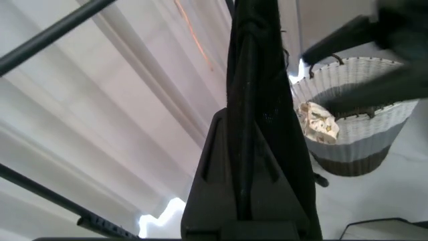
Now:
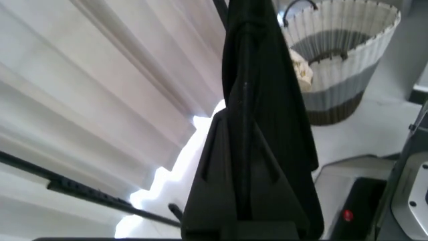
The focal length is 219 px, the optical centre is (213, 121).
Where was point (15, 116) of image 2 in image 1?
[52, 143]
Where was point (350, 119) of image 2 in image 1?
[375, 173]
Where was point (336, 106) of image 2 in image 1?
[360, 159]
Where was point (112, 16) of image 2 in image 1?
[149, 58]
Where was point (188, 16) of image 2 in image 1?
[216, 59]
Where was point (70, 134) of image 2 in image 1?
[96, 162]
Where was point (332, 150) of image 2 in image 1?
[355, 204]
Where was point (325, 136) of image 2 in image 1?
[348, 187]
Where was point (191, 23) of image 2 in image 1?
[219, 64]
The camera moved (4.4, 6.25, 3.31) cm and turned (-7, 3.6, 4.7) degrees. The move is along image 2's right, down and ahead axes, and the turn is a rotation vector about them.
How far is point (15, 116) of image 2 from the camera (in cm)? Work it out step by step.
Same point in image 1: (52, 143)
Lens distortion: too large to triangulate
Estimated depth ≈ 85.1 cm
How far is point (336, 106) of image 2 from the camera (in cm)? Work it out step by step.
Same point in image 1: (360, 159)
Lens distortion: small
Without the rotation = (360, 159) rotated by (7, -3.6, -4.7) degrees = (341, 120)
Parallax in y = 120 − 106 = 14 px
Pixels from centre = 120 − 121 = -1 px
Depth = (focal length × move down − pixels from centre × move ahead) / parallax = (219 × 6.25 − (-1) × 3.31) / 14 = (1368.75 − (-3.31)) / 14 = 1372.06 / 14 = 98.0 cm
